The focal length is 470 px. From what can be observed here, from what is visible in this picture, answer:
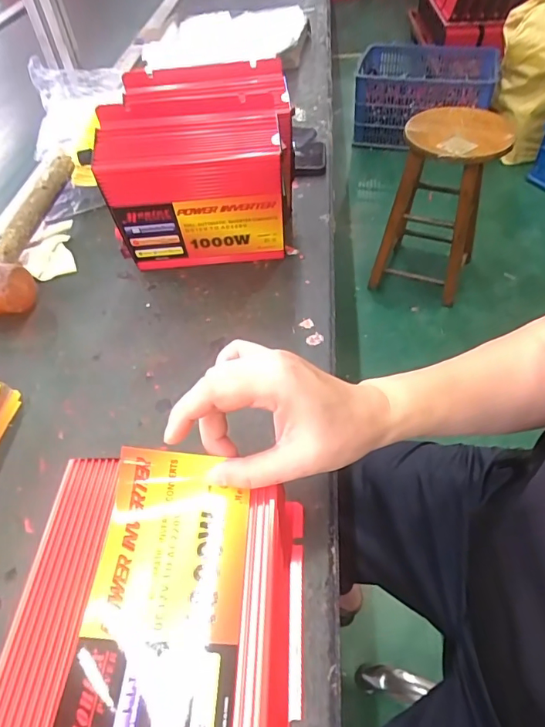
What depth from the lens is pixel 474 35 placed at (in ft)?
6.799

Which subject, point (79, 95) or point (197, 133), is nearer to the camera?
point (197, 133)

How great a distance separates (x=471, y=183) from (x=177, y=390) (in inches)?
44.51

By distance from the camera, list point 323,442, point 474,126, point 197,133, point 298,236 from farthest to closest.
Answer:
1. point 474,126
2. point 298,236
3. point 197,133
4. point 323,442

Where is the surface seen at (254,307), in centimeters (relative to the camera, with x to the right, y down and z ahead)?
(-1.9, -5.8, 49.5)

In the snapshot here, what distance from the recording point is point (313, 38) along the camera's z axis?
0.998 m

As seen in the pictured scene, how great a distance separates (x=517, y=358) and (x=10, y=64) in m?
1.091

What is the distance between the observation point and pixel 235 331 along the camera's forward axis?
1.552 ft

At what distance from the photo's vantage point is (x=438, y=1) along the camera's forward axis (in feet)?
6.753

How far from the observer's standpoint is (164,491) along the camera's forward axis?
0.939 ft

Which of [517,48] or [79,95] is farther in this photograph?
[517,48]

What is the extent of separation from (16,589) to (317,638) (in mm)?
211

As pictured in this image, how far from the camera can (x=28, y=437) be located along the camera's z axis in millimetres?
410

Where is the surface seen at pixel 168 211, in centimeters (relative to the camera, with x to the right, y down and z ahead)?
(-10.1, -14.8, 46.7)

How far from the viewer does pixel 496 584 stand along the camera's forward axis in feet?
1.087

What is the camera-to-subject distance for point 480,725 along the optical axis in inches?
13.74

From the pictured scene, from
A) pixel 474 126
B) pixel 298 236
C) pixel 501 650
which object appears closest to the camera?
pixel 501 650

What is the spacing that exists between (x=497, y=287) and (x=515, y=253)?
0.167m

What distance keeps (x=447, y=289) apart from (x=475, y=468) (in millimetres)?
1026

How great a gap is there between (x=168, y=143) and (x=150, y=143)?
16mm

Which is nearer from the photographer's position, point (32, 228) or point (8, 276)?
point (8, 276)

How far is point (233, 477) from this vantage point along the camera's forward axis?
0.281 metres

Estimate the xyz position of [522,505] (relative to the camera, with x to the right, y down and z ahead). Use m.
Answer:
(0.158, 0.089, 0.290)
